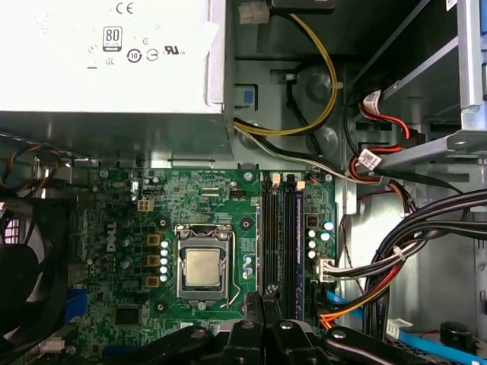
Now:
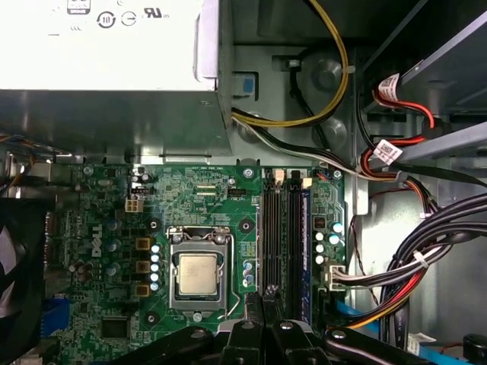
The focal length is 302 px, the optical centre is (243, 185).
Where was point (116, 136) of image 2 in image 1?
[133, 144]
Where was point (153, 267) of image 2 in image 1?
[162, 260]
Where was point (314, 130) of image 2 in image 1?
[308, 137]
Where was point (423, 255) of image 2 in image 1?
[401, 249]
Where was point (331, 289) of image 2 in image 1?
[321, 280]
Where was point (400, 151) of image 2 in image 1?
[379, 159]
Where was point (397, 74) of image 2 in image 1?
[379, 91]
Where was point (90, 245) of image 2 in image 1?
[105, 241]
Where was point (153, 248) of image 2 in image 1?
[162, 243]
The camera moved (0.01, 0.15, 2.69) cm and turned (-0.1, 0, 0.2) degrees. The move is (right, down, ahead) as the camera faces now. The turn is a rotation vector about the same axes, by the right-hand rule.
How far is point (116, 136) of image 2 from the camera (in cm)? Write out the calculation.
Match in image 1: (133, 144)
Lens distortion: small
With the camera's turn undone = (133, 144) rotated by (0.1, 0, -0.2) degrees = (133, 144)
Disparity in x = 133 - 116 = 17 px
Pixels from centre = 133 - 243 = -110 px
Depth = (focal length * move right - pixels from centre * move ahead) / disparity = (302 * 0.01 - (-110) * 2.69) / 17 = (3.02 - (-295.9)) / 17 = 298.92 / 17 = 17.6 cm
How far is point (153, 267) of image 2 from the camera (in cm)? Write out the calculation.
Match in image 1: (162, 260)
Lens distortion: small
With the camera's turn undone = (162, 260) rotated by (0.1, 0, -0.2) degrees = (162, 260)
Disparity in x = 162 - 153 = 9 px, too small to triangulate
Depth ≈ 23.5 cm
